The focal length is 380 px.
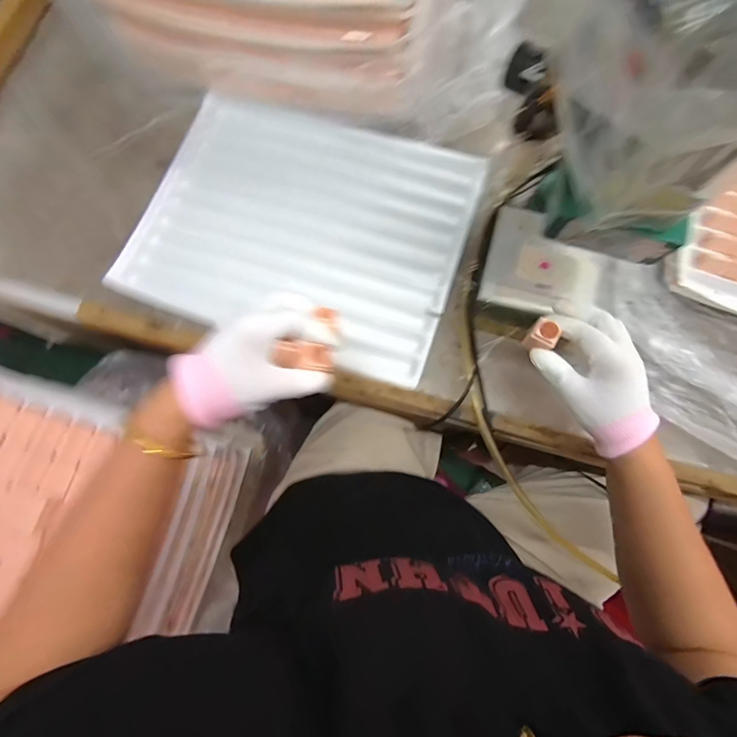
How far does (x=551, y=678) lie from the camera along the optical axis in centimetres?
21.3

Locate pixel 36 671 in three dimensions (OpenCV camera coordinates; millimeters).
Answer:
(-195, 178, 225)

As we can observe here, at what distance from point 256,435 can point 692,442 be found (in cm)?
59.3

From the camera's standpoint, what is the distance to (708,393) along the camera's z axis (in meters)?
0.429

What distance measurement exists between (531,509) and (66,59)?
2.747 feet

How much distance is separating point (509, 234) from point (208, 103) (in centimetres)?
43.6

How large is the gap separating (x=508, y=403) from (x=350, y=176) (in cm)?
35.5

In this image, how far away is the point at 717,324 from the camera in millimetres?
450

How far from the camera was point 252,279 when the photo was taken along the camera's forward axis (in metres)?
0.488

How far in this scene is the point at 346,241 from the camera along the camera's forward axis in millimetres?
505

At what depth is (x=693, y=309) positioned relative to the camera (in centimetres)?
45.1

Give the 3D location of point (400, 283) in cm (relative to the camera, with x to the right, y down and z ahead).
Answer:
(4.0, -10.6, 47.9)

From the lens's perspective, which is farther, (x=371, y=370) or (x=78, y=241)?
(x=78, y=241)

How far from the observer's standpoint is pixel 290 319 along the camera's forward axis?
30.3cm

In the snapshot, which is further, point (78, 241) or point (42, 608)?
point (78, 241)

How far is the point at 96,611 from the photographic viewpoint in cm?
24.1

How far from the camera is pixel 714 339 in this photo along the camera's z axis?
0.449m

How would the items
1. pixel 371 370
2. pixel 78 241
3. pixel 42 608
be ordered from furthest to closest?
pixel 78 241 > pixel 371 370 > pixel 42 608

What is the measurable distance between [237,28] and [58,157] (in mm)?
305

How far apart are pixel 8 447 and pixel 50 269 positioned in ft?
0.737

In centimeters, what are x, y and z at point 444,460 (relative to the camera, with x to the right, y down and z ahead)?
(18.5, 22.2, 92.8)

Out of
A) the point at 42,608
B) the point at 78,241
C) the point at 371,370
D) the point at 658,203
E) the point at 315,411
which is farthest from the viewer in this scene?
the point at 315,411

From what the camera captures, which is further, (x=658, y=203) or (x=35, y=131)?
(x=35, y=131)
